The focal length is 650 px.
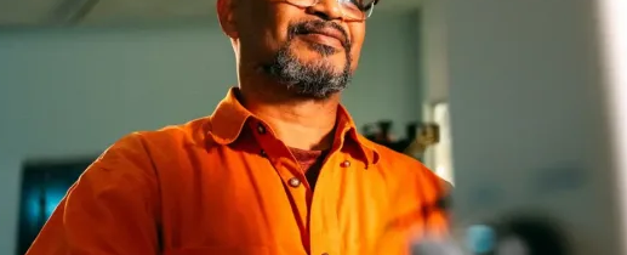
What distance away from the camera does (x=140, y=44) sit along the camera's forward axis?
1.24 metres

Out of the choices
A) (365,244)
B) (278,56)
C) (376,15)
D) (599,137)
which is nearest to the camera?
(599,137)

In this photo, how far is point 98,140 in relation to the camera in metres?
1.18

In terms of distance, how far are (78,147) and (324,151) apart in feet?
2.27

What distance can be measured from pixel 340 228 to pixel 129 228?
0.59 feet

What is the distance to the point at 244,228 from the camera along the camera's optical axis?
1.80 ft

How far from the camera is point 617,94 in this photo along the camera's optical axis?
244 millimetres

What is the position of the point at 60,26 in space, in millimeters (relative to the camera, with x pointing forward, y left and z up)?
(1277, 505, 202)

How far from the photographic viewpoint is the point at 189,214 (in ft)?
1.81

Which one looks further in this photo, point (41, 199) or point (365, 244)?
point (41, 199)

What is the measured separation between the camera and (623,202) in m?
0.24

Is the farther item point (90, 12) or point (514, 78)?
point (90, 12)

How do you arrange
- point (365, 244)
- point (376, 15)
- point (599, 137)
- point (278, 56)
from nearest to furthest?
point (599, 137)
point (365, 244)
point (278, 56)
point (376, 15)

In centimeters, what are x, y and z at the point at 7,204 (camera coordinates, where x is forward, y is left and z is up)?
(120, 57, -14)

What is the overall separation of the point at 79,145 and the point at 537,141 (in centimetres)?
105

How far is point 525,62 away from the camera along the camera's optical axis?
0.88 feet

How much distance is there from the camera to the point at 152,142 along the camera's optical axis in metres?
0.60

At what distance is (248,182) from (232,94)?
13cm

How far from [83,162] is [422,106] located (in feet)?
2.01

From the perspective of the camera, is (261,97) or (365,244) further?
(261,97)

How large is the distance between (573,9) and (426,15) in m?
0.87

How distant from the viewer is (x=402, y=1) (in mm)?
1110

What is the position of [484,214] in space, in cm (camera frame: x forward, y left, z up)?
(26, -7, -3)
